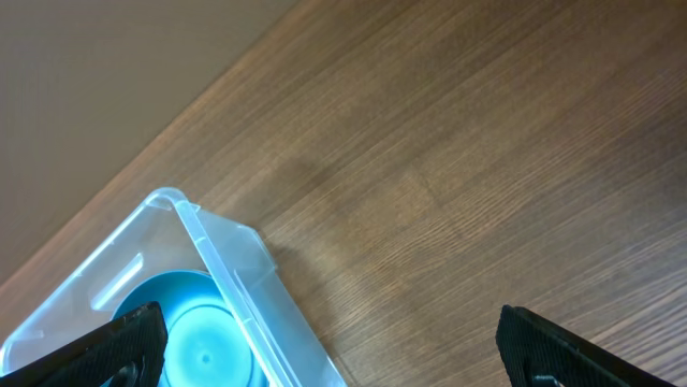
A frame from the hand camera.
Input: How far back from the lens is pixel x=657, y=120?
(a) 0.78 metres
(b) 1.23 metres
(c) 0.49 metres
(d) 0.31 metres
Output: (d)
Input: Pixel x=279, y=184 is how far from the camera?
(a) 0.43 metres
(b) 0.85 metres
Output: (a)
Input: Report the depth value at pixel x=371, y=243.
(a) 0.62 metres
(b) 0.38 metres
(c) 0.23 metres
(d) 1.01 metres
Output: (b)
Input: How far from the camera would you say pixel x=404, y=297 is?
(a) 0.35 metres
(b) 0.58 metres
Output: (a)
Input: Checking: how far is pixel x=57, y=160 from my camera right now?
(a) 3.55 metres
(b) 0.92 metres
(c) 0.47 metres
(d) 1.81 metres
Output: (c)
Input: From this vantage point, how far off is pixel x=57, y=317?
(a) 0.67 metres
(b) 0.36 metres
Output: (b)
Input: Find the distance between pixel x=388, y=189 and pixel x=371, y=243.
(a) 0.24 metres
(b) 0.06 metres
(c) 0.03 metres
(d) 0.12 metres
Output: (b)
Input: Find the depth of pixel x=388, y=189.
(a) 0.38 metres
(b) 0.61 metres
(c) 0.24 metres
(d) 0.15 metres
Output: (a)
